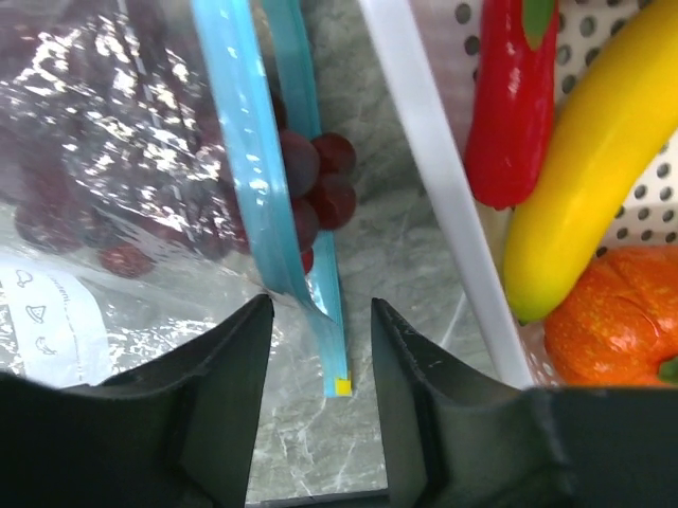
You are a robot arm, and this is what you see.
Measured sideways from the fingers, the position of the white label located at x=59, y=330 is 6 inches to the left.
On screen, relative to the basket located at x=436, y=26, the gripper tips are lower.
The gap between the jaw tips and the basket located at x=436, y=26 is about 5 inches.
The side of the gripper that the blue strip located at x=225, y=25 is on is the left.
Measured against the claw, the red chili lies right.
